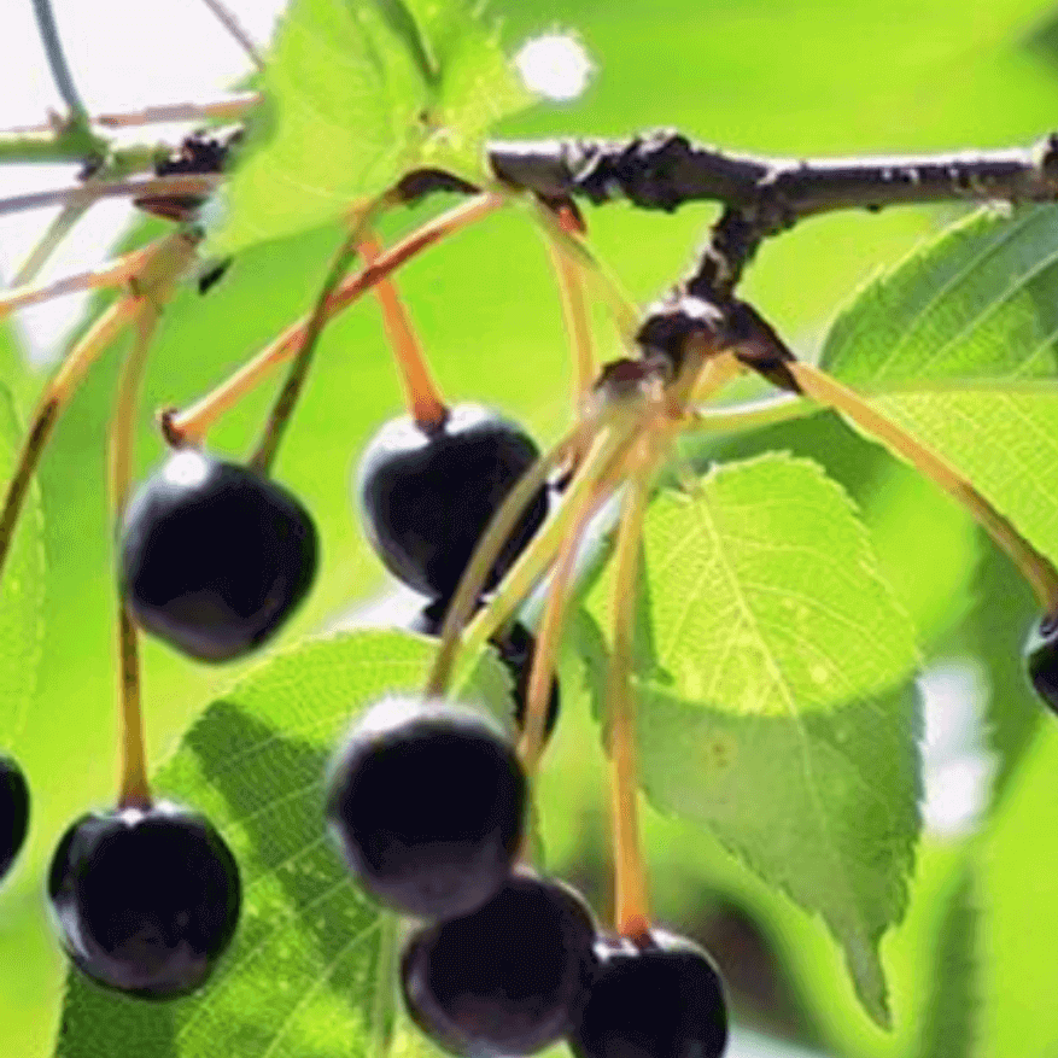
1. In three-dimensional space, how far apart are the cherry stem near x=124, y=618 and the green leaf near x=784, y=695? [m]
0.036
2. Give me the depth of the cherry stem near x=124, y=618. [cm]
31.0
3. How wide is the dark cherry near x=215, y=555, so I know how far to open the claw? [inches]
0.4
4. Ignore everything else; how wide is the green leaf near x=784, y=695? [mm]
15
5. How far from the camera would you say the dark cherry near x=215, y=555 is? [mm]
299
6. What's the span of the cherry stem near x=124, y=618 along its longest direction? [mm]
27
